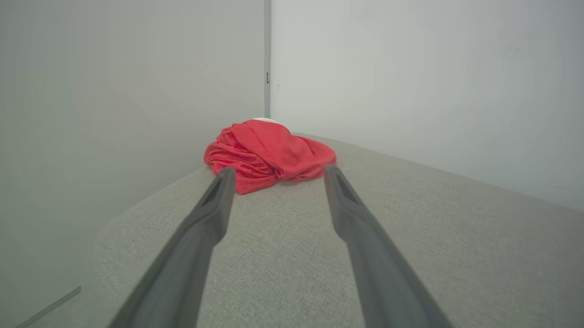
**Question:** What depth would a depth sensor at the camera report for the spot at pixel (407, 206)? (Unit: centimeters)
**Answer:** 33.5 cm

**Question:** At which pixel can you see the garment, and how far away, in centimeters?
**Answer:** (268, 154), 35.7 cm

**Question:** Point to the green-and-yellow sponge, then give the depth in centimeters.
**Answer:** This image doesn't seem to have a green-and-yellow sponge in it.

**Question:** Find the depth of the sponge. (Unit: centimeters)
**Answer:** I can't see the sponge here.

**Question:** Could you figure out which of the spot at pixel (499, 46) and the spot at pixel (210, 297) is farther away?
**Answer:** The spot at pixel (499, 46)

